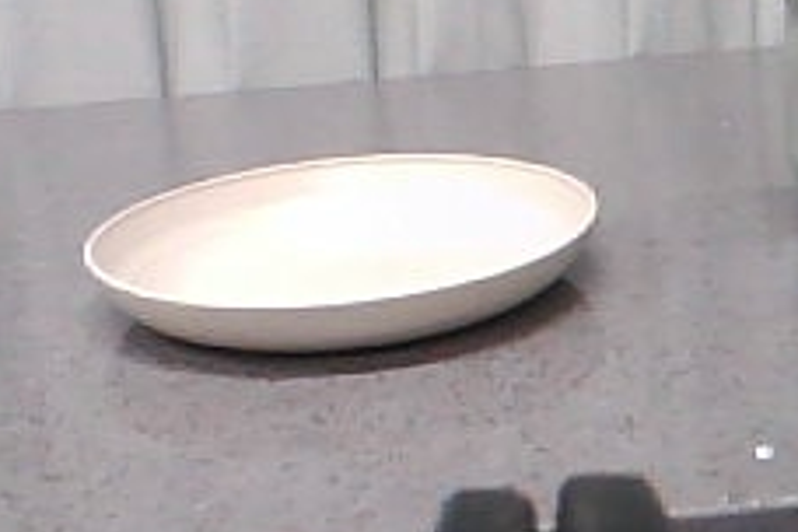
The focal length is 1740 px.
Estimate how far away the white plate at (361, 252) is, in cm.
66.8
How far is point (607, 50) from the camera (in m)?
1.10
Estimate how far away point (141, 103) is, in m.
1.05
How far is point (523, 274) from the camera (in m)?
0.61
